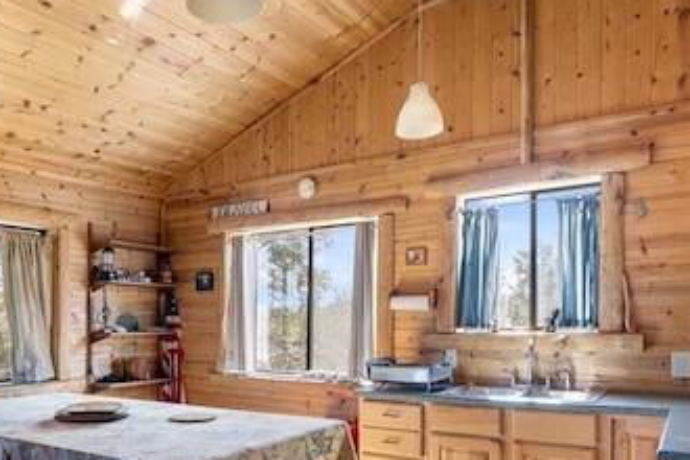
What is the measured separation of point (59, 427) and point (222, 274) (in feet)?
9.74

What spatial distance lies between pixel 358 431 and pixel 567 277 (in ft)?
5.23

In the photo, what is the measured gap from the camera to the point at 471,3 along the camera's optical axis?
4275mm

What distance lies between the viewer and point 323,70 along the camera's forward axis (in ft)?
15.5

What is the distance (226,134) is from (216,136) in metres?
0.09

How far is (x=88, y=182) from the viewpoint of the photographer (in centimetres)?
478

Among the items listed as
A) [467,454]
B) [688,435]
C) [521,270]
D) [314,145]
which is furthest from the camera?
[314,145]

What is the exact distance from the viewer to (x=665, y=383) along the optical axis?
3.47 meters

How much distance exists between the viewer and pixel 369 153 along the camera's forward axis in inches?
179

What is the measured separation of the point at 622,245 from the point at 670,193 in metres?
0.36

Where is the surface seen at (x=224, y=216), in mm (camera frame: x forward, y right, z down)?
(5082, -1020, -106)

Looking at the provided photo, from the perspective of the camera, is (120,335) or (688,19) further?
(120,335)

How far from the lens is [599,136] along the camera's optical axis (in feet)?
12.5

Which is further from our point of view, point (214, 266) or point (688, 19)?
point (214, 266)

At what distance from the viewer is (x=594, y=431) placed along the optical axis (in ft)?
10.2

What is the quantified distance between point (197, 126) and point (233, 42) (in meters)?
0.92

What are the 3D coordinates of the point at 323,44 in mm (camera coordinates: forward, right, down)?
(4452, -178, -1275)

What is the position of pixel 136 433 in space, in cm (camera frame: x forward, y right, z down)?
(206, -75, 73)

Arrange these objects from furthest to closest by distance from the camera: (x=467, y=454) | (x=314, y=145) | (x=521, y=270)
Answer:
(x=314, y=145) → (x=521, y=270) → (x=467, y=454)

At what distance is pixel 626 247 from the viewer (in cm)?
367

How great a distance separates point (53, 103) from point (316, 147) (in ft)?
6.22

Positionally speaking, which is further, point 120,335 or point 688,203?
point 120,335

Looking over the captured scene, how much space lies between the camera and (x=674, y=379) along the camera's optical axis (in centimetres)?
345
